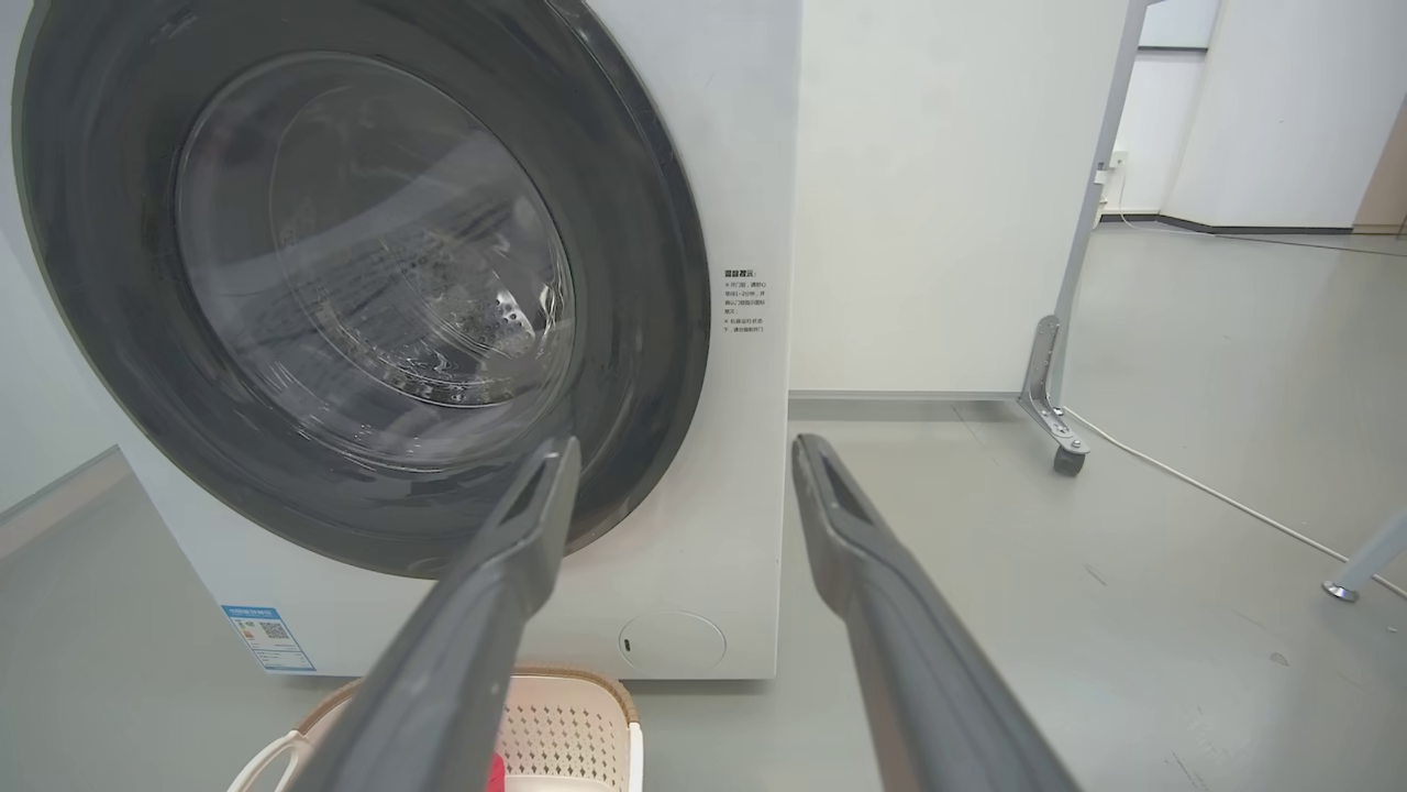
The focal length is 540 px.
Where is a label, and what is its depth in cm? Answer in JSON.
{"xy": [744, 287], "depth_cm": 37.6}
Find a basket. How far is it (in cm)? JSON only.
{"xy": [568, 746], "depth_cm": 49.8}
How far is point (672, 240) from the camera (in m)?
0.344
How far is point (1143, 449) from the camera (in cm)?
99.5
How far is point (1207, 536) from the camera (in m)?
0.777
